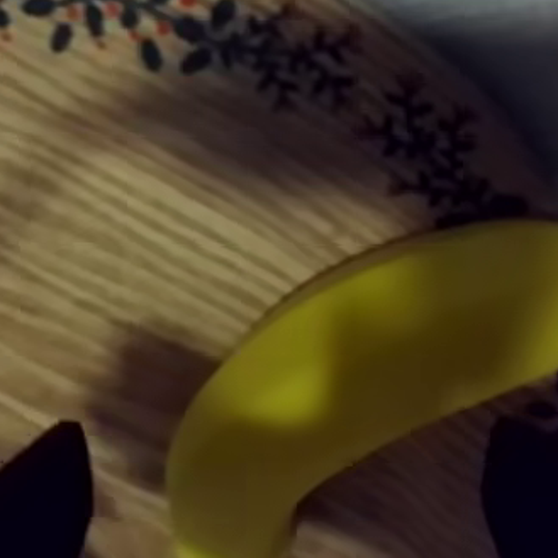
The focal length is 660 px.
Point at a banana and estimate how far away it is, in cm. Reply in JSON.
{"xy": [418, 345], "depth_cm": 12.5}
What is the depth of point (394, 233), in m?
0.15
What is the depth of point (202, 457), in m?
0.15
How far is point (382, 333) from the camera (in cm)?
12.8
